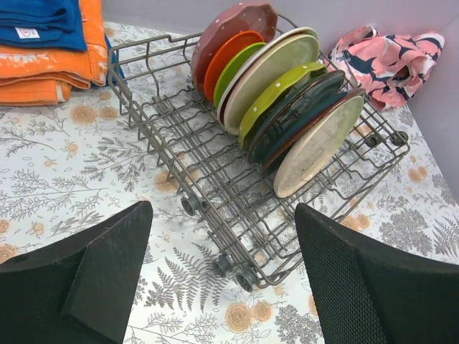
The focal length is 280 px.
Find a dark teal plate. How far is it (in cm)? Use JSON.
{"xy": [294, 114], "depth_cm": 39.1}
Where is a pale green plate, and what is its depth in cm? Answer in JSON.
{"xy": [224, 78], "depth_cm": 45.8}
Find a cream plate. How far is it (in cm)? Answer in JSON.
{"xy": [298, 49], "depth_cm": 44.6}
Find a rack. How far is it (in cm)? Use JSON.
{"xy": [224, 190], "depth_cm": 49.9}
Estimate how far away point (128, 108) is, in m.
0.47
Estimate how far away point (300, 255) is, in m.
0.49
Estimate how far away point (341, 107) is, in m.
0.41
